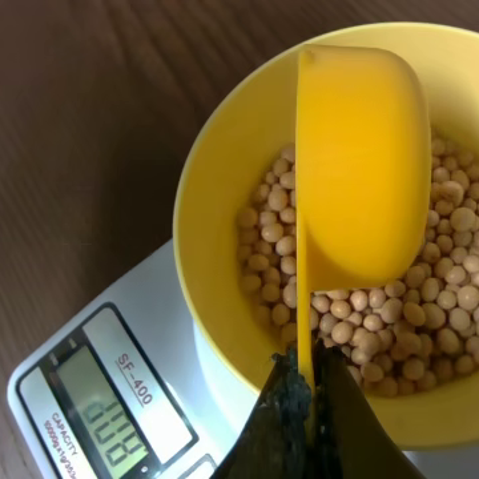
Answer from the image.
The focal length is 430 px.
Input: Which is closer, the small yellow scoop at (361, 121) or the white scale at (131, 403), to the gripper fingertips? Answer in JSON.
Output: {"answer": "small yellow scoop"}
